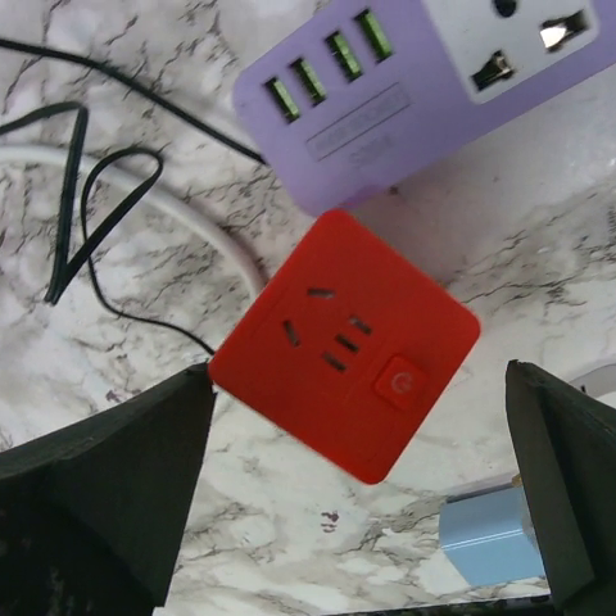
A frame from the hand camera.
If the photo were flipped upside down, which of the red cube near (x=347, y=344) or the purple strip near (x=456, y=77) would end up nearer the top edge? Answer in JSON.
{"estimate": "the red cube"}
A person facing the same way as the camera: which side of the purple strip near (x=456, y=77) is the red cube near (x=347, y=344) on for them, right or left? Answer in JSON.
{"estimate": "left"}
If the purple strip near (x=456, y=77) and the red cube near (x=347, y=344) traded places, would the red cube near (x=347, y=344) end up to the left or right of the purple strip near (x=456, y=77)? Answer in JSON.
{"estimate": "right"}
